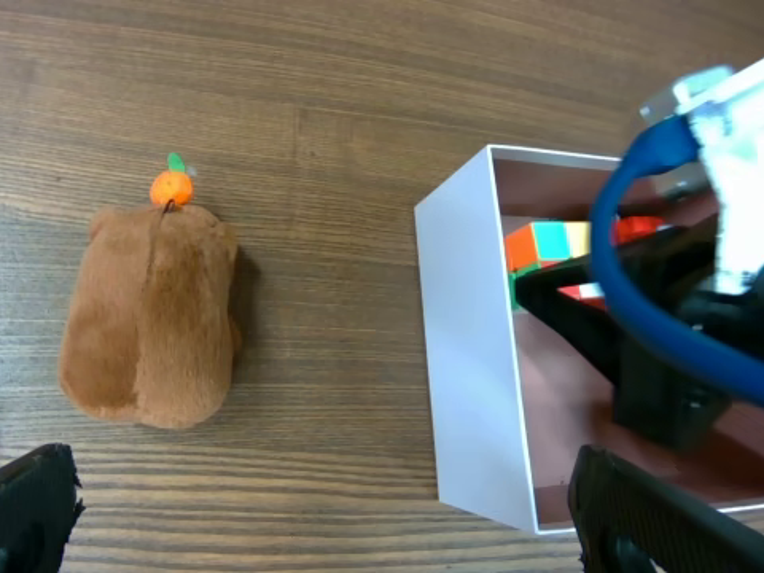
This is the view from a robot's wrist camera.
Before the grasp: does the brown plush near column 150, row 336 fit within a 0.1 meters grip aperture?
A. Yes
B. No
A
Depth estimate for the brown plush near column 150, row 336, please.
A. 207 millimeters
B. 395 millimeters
A
